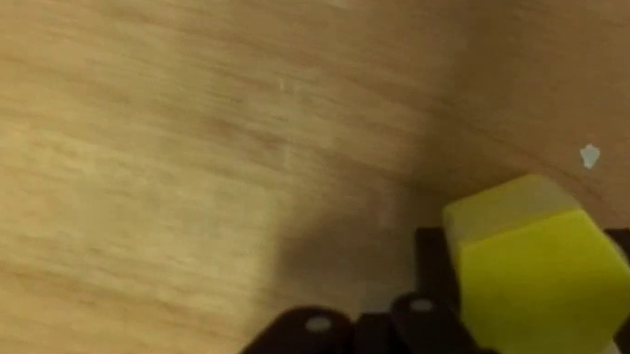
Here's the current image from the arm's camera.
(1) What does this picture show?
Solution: A yellow, block-like object sits by dark gripper parts at the lower right, above a light brown wood-grain surface.
(2) How much distance separates the camera from point (223, 166), in centimetres?
Solution: 17
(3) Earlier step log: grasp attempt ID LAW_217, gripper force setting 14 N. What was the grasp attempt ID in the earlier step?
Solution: The grasp attempt ID was LAW_217.
(4) I need to know which is nearer the camera, point (612, 252) or point (364, 110).
Solution: point (612, 252)
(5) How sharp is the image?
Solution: The image is rather soft and blurry.
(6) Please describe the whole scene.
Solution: The view looks down on a brown surface with wood grain, lighter on the left and darker towards the right. A bright yellow object with flat faces is at the lower right, next to black gripper parts along the bottom edge. A small pale speck lies on the surface above the yellow object, and the rest of the surface is mostly bare.
(7) I'd like the distance from the camera to the small bright yellow block @ (549, 291). In centimetres, please.
Solution: 13
